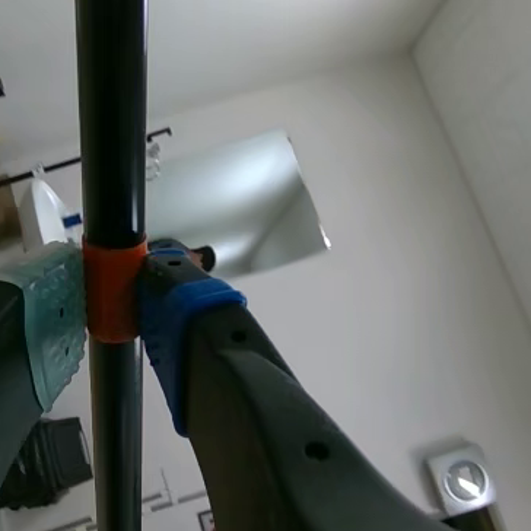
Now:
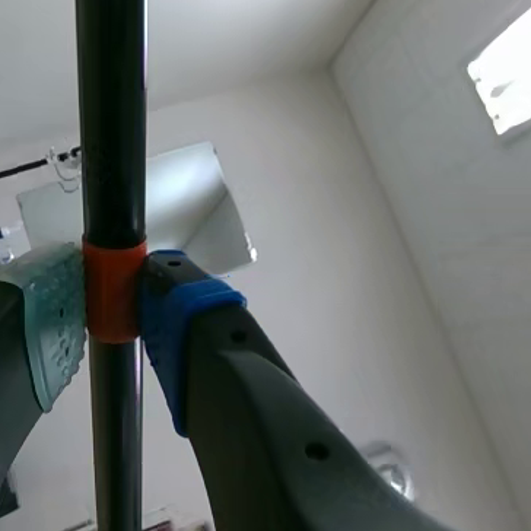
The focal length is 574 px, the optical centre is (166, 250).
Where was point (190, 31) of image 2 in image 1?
[264, 18]
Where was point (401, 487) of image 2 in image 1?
[480, 486]
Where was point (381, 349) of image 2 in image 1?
[460, 342]
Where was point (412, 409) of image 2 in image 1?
[492, 405]
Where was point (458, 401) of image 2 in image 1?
out of view
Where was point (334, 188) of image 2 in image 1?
[413, 176]
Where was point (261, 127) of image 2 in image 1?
[338, 115]
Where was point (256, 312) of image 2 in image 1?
[328, 300]
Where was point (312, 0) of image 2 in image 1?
out of view
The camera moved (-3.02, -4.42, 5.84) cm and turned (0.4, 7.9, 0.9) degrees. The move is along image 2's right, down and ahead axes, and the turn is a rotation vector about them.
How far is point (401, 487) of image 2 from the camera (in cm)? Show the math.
Match in image 1: (480, 486)
Lens distortion: small
Corrected for the turn = (480, 486) rotated by (-0.4, -7.9, -0.9) degrees = (388, 472)
Disparity in y = 472 - 487 = -15 px
Pixels from centre = 472 - 250 = 222 px
Depth = (focal length * move down - pixels from centre * move ahead) / disparity = (574 * (-4.42) - 222 * 5.84) / (-15) = (-2537.08 - 1296.48) / (-15) = -3833.56 / (-15) = 255.6 cm
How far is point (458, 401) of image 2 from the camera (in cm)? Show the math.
Match in image 1: out of view, so can't triangulate
Estimated depth ≈ 264.7 cm
